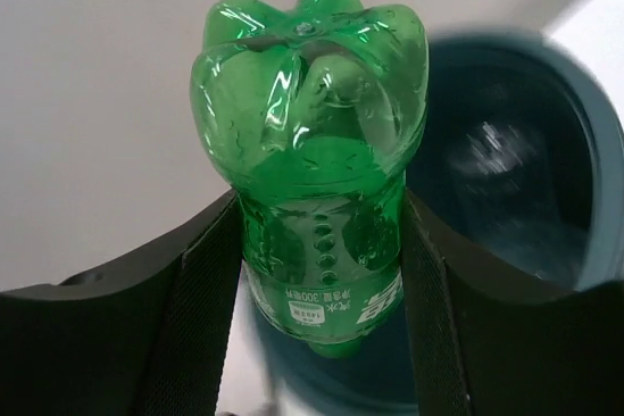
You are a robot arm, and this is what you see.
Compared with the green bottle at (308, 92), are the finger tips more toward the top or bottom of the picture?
bottom

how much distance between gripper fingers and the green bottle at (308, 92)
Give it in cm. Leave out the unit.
5.8

